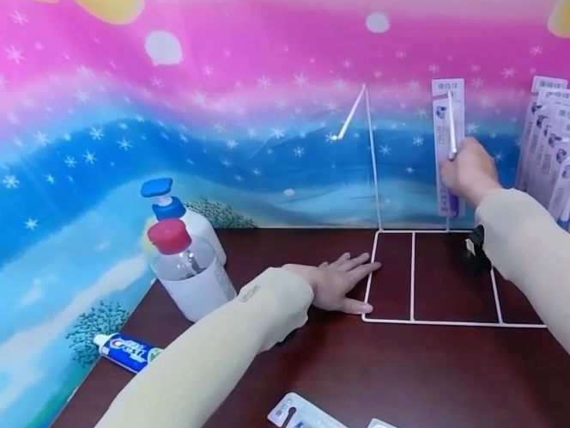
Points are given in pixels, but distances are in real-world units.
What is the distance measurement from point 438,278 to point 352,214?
0.194m

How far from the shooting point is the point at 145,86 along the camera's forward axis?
56.3 cm

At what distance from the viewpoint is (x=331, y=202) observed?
2.247 feet

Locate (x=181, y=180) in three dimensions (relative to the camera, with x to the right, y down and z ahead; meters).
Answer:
(-0.163, -0.059, 0.730)

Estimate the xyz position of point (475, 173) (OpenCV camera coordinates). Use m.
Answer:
(0.212, -0.051, 0.430)

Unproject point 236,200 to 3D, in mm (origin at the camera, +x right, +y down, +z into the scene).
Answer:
(-77, -25, 723)

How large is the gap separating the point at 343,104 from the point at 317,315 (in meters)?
0.340

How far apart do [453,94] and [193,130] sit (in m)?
0.349

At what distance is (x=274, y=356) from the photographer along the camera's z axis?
567 mm

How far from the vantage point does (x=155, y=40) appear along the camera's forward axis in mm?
512

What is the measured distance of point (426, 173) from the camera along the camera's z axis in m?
0.629

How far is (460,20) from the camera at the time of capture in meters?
0.434

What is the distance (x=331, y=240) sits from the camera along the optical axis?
0.886 meters

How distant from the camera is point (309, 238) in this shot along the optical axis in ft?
3.015

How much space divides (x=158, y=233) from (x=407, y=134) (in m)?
0.370

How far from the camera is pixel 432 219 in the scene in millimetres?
684

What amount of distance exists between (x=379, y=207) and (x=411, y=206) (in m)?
0.056

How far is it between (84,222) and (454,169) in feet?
1.591
